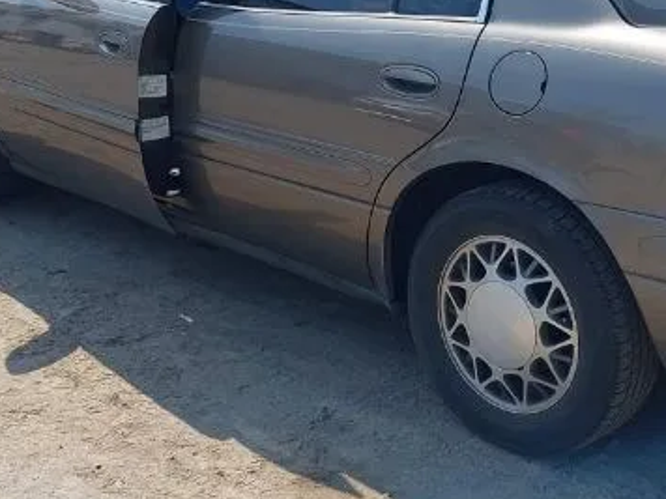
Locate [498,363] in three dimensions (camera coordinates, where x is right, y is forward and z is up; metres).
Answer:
(0.45, 3.58, -0.31)

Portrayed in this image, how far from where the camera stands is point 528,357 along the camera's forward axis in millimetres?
3496

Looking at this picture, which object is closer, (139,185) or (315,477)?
(315,477)

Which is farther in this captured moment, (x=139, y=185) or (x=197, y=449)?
(x=139, y=185)

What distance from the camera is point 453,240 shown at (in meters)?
3.59

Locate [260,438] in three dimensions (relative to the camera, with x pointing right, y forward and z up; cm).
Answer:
(-20, 382, -53)

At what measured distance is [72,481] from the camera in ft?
11.9

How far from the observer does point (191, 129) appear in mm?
4376

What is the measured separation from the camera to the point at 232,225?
14.3ft

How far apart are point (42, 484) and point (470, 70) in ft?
5.15

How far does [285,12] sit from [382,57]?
50 centimetres

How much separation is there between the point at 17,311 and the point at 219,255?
2.73 feet

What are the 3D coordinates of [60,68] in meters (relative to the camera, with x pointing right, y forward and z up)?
(-0.98, 4.84, 0.66)

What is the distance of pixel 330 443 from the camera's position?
3763 mm

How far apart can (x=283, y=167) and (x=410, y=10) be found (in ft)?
2.12

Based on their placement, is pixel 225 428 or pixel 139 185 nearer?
pixel 225 428

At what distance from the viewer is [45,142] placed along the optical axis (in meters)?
5.07

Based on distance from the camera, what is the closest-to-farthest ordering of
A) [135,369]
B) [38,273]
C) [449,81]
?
1. [449,81]
2. [135,369]
3. [38,273]

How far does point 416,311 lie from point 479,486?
0.54 metres

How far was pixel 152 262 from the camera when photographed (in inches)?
204

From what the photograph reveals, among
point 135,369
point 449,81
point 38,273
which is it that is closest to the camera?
point 449,81

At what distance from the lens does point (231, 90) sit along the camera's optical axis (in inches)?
165

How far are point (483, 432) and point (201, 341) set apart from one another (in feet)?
3.84
